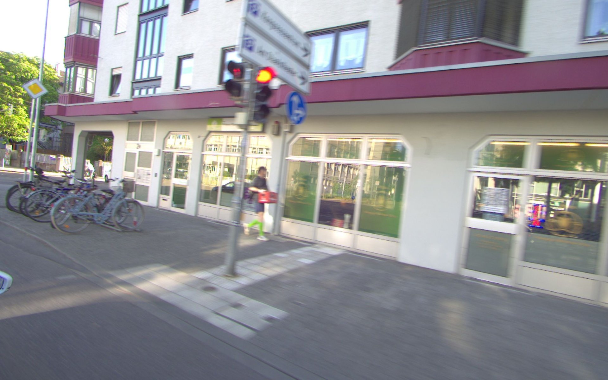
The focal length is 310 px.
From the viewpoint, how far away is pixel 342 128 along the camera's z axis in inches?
323

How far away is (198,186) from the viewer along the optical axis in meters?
11.1

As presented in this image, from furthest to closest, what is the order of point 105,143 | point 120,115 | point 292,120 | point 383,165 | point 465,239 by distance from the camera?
point 105,143, point 120,115, point 383,165, point 465,239, point 292,120

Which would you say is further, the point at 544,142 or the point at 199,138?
the point at 199,138

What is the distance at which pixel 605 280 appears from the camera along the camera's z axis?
5.50 meters

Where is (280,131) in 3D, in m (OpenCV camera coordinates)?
(-0.74, -1.89, 9.19)

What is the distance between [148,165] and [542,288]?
43.1 feet

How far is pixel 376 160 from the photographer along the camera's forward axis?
778cm

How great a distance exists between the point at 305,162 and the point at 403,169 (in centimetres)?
278

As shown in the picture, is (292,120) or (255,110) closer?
(255,110)

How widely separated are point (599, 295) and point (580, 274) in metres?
0.41

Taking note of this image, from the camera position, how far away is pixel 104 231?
6.90m

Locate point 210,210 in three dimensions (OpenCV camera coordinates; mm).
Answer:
(-3280, 398, 10776)

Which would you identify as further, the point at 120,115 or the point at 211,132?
the point at 120,115

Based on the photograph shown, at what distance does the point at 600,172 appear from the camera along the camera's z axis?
5597 millimetres

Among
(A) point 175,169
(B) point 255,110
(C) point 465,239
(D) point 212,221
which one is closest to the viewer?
(B) point 255,110

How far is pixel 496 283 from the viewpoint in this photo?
6270 mm

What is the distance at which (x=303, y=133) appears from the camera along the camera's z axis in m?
8.92

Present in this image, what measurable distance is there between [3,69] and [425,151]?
5581 cm

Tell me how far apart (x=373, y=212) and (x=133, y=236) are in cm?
553

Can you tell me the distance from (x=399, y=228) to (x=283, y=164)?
3.71 meters

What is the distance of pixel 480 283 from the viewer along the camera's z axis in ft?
20.0

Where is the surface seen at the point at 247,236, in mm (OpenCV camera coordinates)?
(-1541, 967, 8331)
